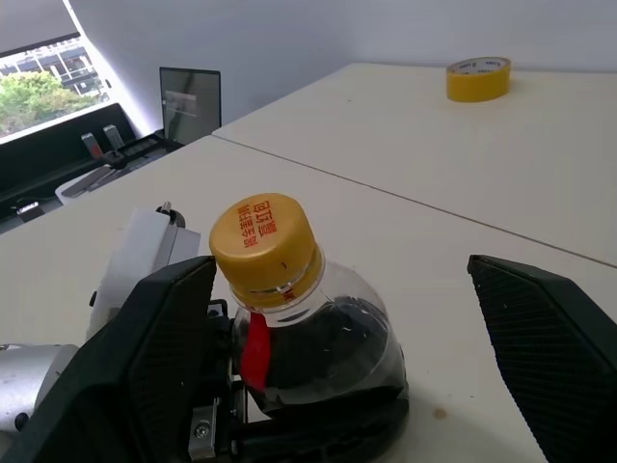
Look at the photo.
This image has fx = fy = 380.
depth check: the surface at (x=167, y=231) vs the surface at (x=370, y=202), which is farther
The surface at (x=370, y=202)
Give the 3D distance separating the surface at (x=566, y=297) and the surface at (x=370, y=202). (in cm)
32.0 centimeters
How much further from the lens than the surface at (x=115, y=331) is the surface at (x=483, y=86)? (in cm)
45.4 centimeters
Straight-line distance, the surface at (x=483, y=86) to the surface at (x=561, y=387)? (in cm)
54.5 centimeters
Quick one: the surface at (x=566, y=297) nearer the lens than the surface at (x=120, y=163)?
Yes
